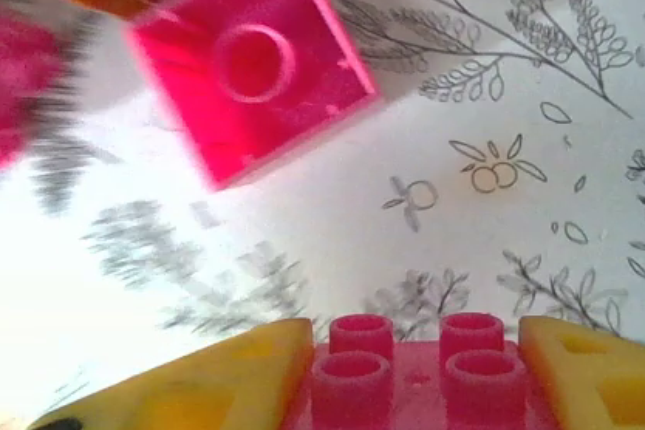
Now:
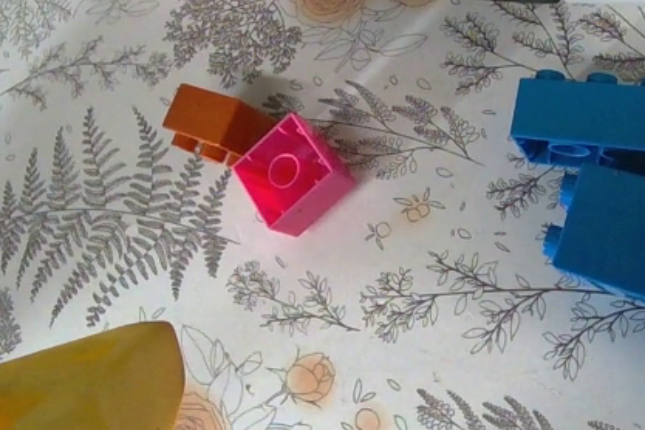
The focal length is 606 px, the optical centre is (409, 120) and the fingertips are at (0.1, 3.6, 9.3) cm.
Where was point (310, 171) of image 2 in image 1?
[316, 80]
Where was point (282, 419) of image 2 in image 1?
out of view
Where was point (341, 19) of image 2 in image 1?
out of view
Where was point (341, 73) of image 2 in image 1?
out of view
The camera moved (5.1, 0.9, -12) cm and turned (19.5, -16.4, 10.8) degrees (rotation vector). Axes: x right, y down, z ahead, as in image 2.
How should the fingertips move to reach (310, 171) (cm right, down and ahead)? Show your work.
In image 1: (316, 80)
Lens distortion: small
Without the rotation = (316, 80) rotated by (-19.5, 16.4, -10.8) degrees = (505, 293)
Disparity in x = 505 - 310 = 195 px
Pixels from centre = 505 - 409 = 96 px
Depth = (focal length · move right - pixels from centre · move ahead) / disparity = (606 · 5.1 - 96 · (-12)) / 195 = (3090.6 - (-1152)) / 195 = 4242.6 / 195 = 21.8 cm
Right of the camera = (x - centre x) · depth / focal length = (310 - 409) · 21.8 / 606 = -3.6 cm
Down from the camera = (y - centre y) · depth / focal length = (171 - 120) · 21.8 / 606 = 1.8 cm
Offset = (right, down, depth) - fingertips = (-3.6, 1.8, 21.8) - (0.1, 3.6, 9.3) = (-3.7, -1.8, 12.5) cm
Between the fingers? no
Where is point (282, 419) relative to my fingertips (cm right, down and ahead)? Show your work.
In image 1: out of view, so can't triangulate
Estimated depth ≈ 21.1 cm
Right of the camera = (x - centre x) · depth / focal length = (282 - 409) · 21.1 / 606 = -4.4 cm
Down from the camera = (y - centre y) · depth / focal length = (419 - 120) · 21.1 / 606 = 10.4 cm
Offset = (right, down, depth) - fingertips = (-4.4, 10.4, 21.1) - (0.1, 3.6, 9.3) = (-4.5, 6.8, 11.8) cm
Between the fingers? no
